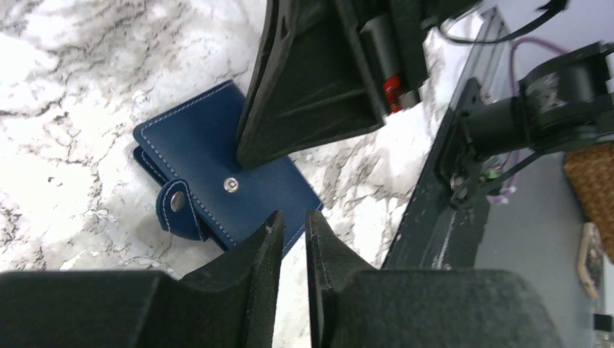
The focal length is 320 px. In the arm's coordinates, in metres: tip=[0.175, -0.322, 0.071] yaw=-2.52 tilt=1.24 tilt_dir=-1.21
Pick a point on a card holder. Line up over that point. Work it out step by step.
Card holder: at (218, 199)
Spot straight below the gripper: (240, 229)
Gap right in the image ≈ -0.022 m
Gap up in the image ≈ 0.014 m
Image right, in the arm's axes = (cos(yaw), sin(yaw)) = (cos(-2.52), sin(-2.52)) = (-0.813, -0.582)
Image up, in the arm's axes = (-sin(yaw), cos(yaw)) = (0.582, -0.813)
Move = gap right × image right + gap up × image up = -0.022 × (-0.813, -0.582) + 0.014 × (0.582, -0.813) = (0.026, 0.001) m
New position = tip + move = (0.175, -0.322) + (0.026, 0.001) = (0.201, -0.321) m
Distance to move = √(0.026² + 0.001²) = 0.026 m
Lined up before moving (within 0.02 m)? 0.026 ≥ 0.02, so no
